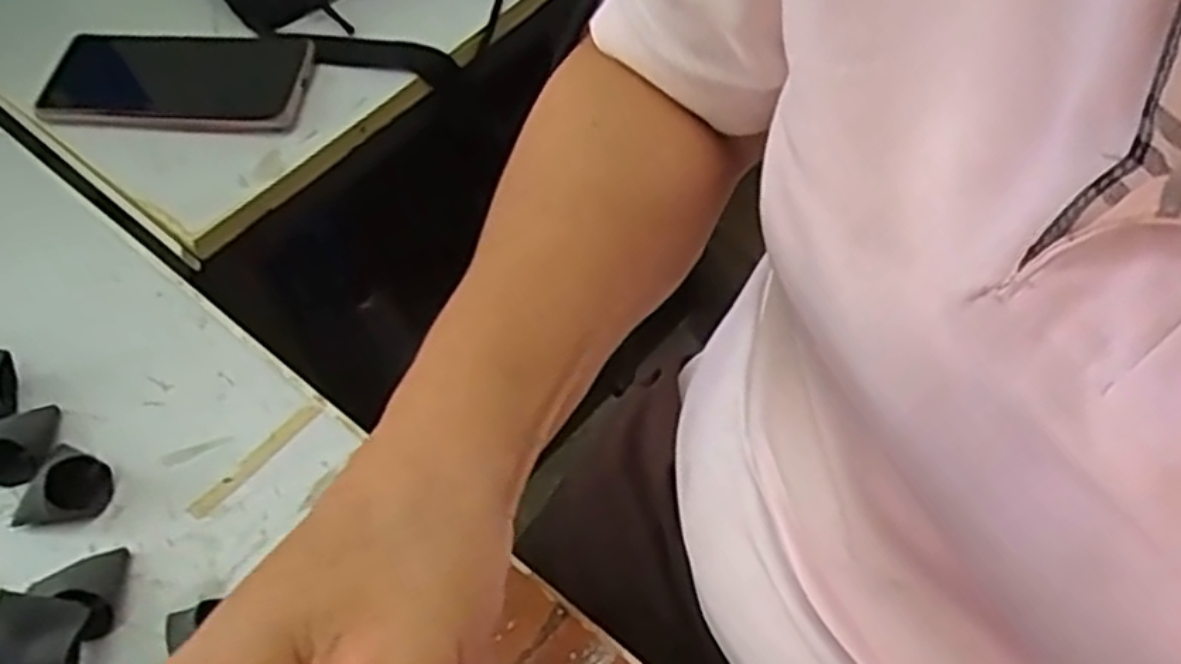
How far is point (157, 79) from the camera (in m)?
0.55
